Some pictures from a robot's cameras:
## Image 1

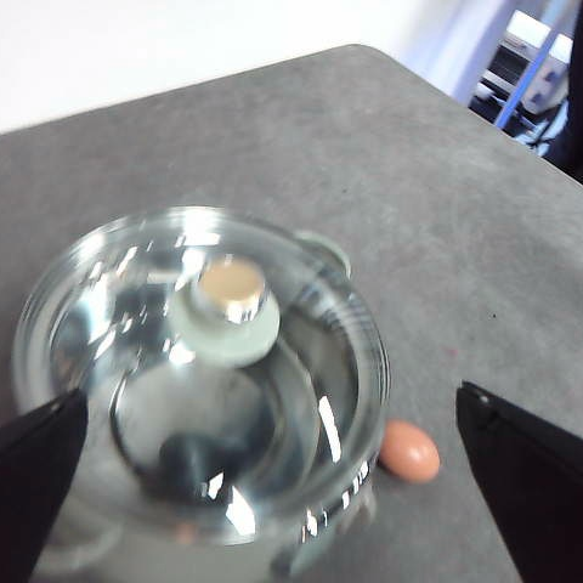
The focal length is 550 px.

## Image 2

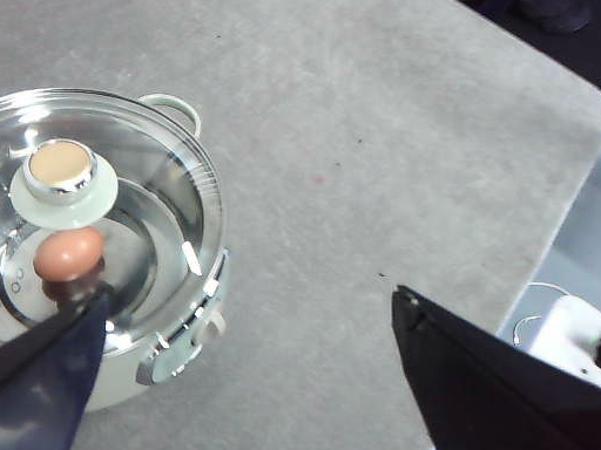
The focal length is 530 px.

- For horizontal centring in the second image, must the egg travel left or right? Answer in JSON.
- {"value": "right"}
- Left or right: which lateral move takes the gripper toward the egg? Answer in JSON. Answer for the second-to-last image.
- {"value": "right"}
